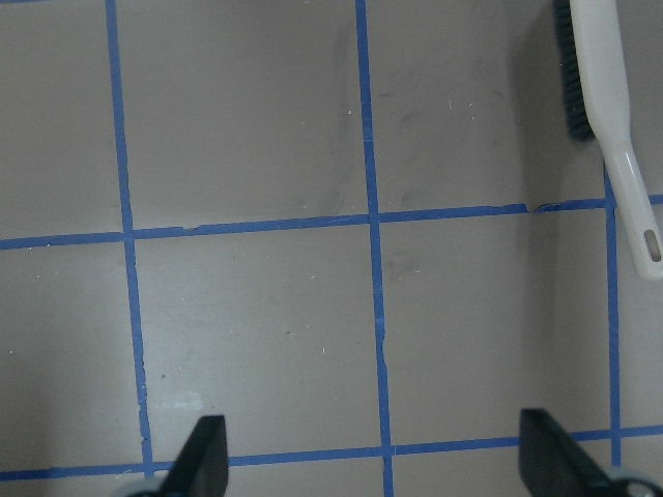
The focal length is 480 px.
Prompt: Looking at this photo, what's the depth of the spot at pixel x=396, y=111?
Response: ~475 mm

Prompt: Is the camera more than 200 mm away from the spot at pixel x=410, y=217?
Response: yes

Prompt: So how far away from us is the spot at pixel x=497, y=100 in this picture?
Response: ~475 mm

